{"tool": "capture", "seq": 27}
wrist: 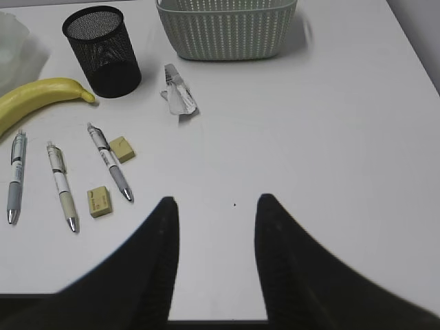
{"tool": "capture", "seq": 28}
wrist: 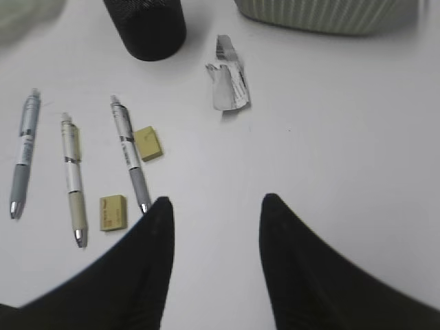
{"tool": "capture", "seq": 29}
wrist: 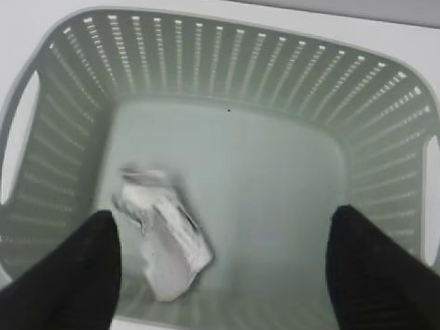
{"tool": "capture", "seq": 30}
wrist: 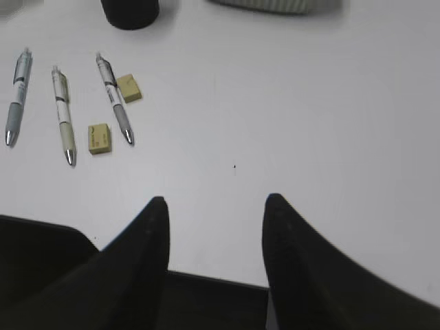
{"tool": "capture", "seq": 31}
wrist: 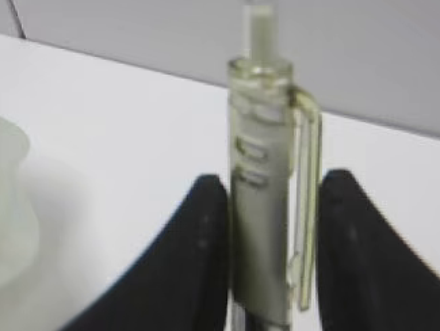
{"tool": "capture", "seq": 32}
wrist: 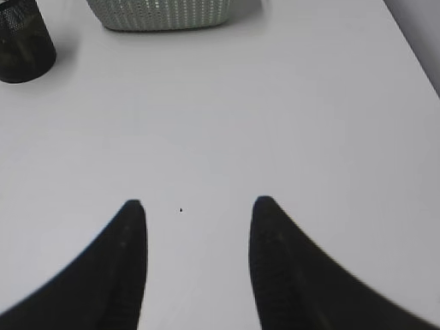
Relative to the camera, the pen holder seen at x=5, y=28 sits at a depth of 41.5 centimetres.
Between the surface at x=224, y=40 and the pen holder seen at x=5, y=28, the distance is 23.8 centimetres.
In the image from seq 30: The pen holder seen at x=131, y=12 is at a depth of 43.9 centimetres.
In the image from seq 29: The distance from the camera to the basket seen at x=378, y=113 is 25.6 centimetres.
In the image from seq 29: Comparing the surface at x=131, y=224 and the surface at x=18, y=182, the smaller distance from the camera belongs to the surface at x=18, y=182.
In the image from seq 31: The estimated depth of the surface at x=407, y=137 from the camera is 34.2 centimetres.
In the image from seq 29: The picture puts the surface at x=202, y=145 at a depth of 29.5 centimetres.
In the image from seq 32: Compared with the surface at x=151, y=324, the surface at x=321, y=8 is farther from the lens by 21.1 centimetres.
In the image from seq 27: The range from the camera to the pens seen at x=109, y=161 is 41.3 centimetres.
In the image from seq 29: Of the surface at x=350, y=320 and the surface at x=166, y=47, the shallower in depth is the surface at x=350, y=320.
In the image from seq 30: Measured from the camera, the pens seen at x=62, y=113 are 38.3 centimetres away.
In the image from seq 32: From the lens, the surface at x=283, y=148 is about 40.3 centimetres away.
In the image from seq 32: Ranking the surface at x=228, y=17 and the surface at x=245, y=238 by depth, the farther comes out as the surface at x=228, y=17.
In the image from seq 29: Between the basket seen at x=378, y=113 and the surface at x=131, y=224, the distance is 16.1 centimetres.
